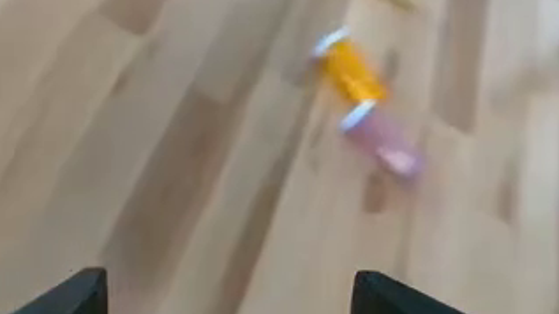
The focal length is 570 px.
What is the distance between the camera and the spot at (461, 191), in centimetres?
45.3 centimetres.
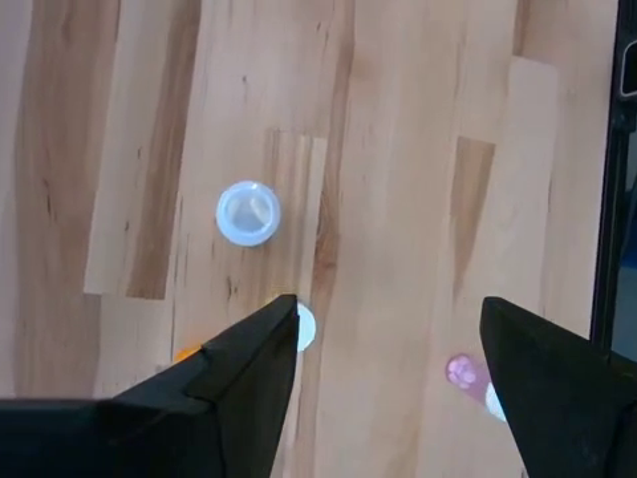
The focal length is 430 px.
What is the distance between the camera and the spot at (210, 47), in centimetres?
27.1 centimetres.
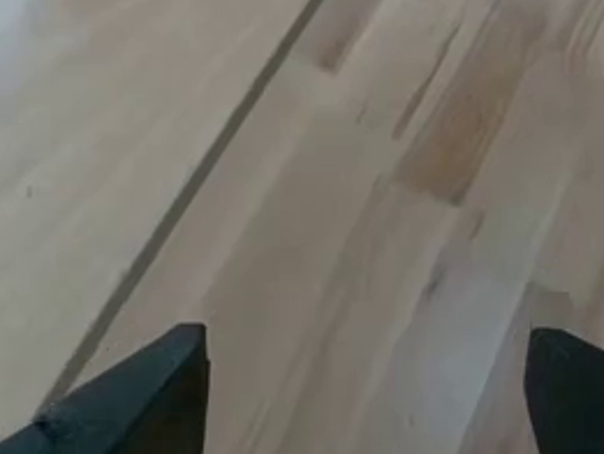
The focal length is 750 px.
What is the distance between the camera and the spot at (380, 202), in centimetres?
37.7 centimetres.
